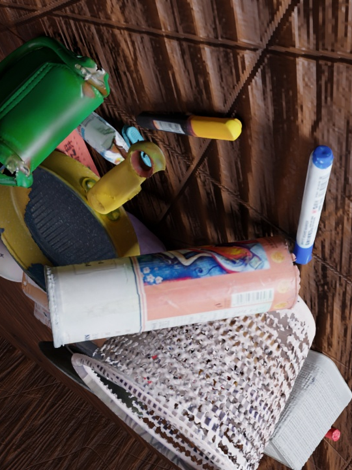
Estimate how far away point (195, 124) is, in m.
0.489
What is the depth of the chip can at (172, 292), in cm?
52.8
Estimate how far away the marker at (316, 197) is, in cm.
47.0
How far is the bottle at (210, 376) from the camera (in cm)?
96.8
